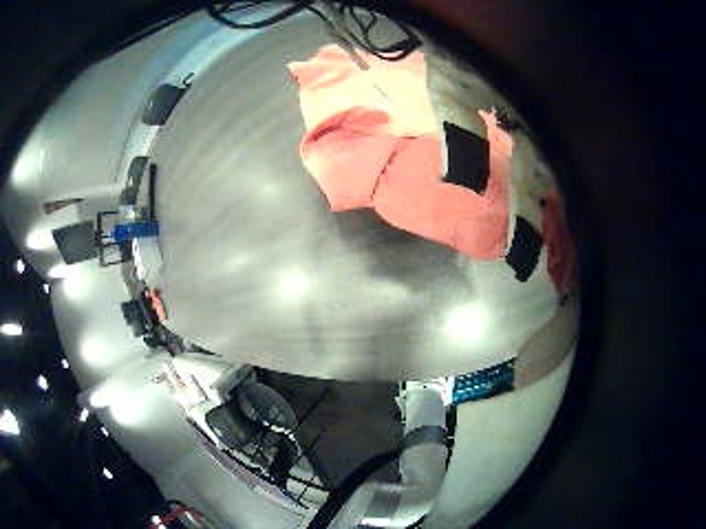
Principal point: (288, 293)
Of the point at (153, 389) and the point at (351, 395), is the latter farther from the camera?

no

Estimate the camera's range to the point at (274, 166). Roughly is fine.

approx. 10 inches

Work out how far the point at (197, 320) is from the camera's viewpoint. Roughly is fine.

approx. 23 inches

Is the point at (294, 307) nearer to the point the photo was taken from than the point at (407, 305)?

no

Tell me the distance from the viewpoint to the point at (193, 208). Roughly is fine.

approx. 17 inches

How far does the point at (407, 305) sit from the point at (294, 307)? Roughly is fine.

approx. 8 inches

